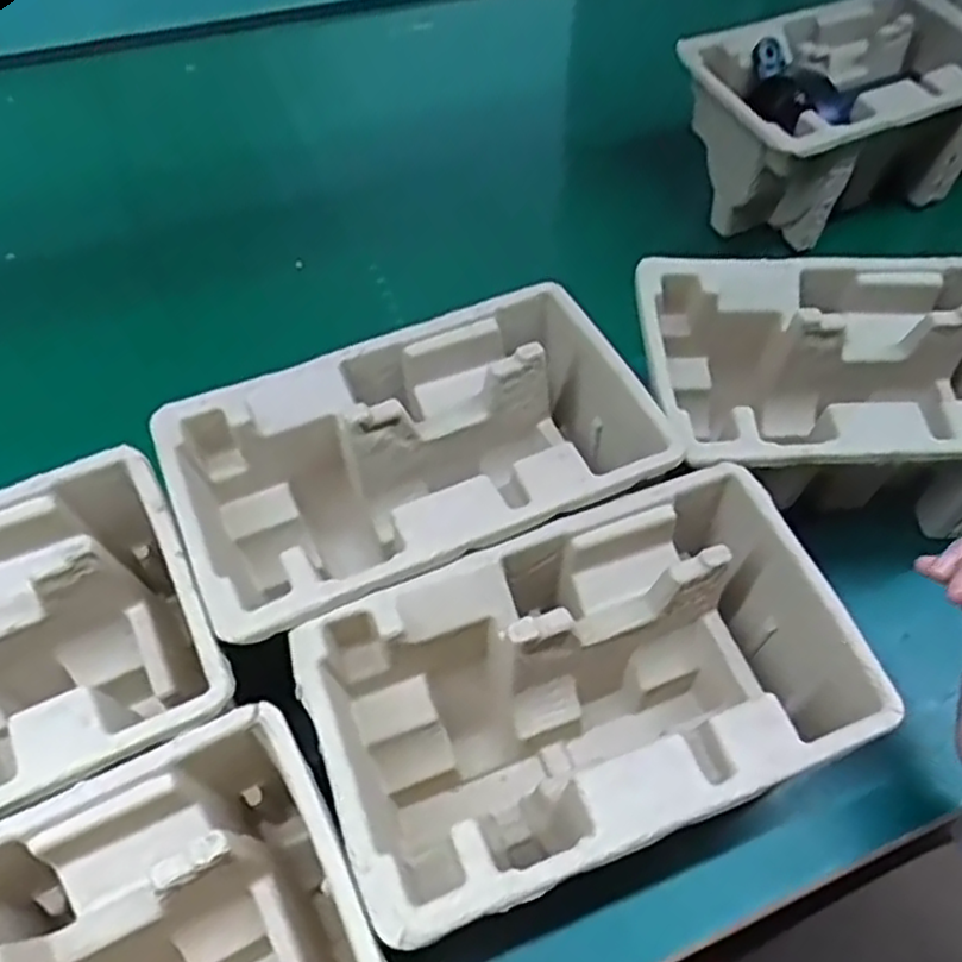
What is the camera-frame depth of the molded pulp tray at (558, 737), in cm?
38.1
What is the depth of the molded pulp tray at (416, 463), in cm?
41.7
